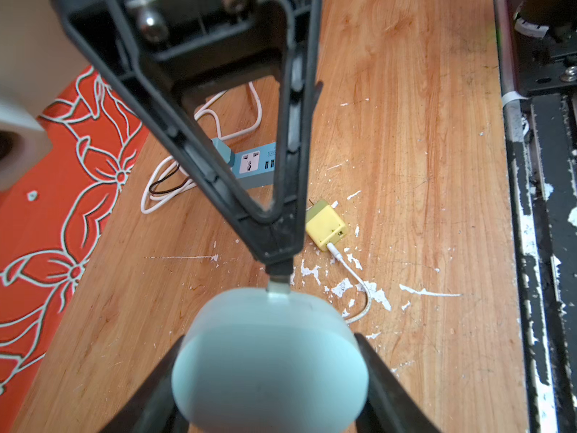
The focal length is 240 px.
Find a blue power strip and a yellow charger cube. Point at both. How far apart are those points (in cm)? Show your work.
Blue power strip: at (253, 165), depth ~ 37.0 cm
Yellow charger cube: at (325, 225), depth ~ 28.2 cm
Gap across the image ~ 12.0 cm
Depth gap = 37.0 - 28.2 = 8.8 cm
Straight-line distance = sqrt(gap across the image**2 + depth gap**2) = sqrt(12.0**2 + 8.8**2) = 14.9 cm
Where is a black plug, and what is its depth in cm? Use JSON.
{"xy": [280, 271], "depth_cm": 8.1}
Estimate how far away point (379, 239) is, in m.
0.274
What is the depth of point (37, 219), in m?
0.497
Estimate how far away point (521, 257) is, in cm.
21.3
